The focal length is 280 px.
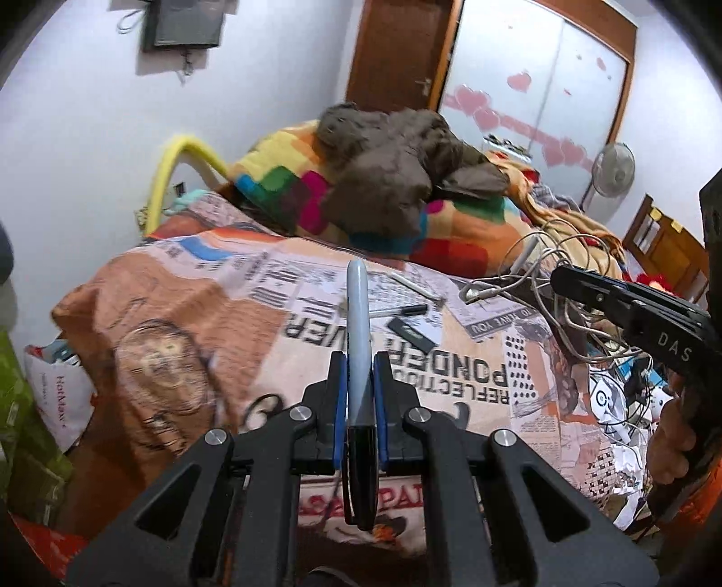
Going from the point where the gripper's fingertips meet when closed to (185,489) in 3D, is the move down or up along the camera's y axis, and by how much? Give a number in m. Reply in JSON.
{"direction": "down", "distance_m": 0.018}

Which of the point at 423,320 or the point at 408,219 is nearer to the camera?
the point at 423,320

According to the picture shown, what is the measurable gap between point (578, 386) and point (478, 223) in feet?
1.426

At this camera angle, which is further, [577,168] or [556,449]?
[577,168]

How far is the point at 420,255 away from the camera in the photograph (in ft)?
1.939

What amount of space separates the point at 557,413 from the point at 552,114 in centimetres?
225.7

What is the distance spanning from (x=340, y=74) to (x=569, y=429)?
3102 millimetres

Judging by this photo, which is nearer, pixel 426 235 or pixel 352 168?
pixel 352 168

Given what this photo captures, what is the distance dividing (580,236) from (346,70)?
2.674 metres

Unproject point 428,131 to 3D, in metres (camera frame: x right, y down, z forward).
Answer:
(0.164, -0.389, 0.579)

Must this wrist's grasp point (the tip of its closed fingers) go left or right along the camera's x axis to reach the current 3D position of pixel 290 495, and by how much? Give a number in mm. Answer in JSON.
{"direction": "left", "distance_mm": 16}

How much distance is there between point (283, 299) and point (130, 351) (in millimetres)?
238

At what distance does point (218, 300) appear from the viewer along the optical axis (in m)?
0.372

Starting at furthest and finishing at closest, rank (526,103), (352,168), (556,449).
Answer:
(526,103) > (352,168) > (556,449)

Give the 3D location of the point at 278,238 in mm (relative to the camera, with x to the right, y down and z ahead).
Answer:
(-166, -106, 530)

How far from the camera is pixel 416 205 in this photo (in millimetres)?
494

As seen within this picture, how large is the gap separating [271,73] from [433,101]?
3.890 feet

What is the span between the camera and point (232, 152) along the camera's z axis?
1338 mm

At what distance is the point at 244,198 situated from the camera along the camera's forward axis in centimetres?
74.8

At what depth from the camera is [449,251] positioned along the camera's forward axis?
574mm

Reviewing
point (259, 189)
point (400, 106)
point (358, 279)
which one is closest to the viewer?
point (358, 279)

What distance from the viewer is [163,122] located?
0.784 meters

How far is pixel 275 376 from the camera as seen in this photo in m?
0.310

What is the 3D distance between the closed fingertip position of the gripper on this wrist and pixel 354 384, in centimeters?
2.2

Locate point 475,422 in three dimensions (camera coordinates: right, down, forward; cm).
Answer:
(14.3, 16.4, 29.8)

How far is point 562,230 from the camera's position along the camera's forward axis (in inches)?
25.89

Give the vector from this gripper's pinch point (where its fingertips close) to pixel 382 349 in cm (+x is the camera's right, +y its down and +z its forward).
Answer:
(2.9, 4.3, 23.3)
